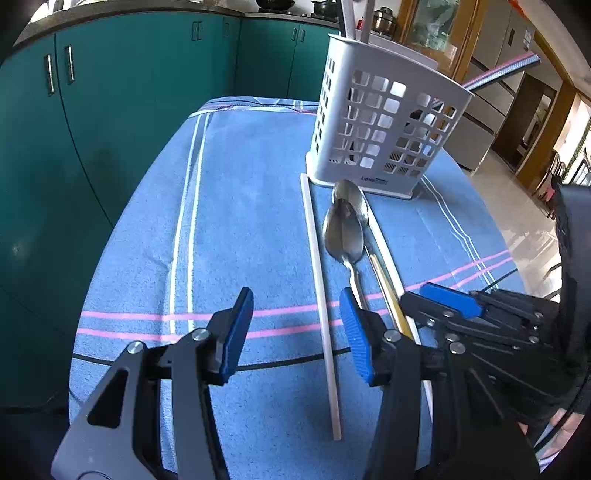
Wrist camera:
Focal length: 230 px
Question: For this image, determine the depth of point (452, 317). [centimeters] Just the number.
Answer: 10.8

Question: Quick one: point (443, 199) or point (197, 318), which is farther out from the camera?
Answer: point (443, 199)

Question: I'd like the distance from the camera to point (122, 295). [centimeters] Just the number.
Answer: 12.9

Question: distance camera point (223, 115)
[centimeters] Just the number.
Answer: 31.8

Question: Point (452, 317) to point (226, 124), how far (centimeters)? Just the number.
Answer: 34.8

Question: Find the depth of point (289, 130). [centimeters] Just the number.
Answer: 31.4

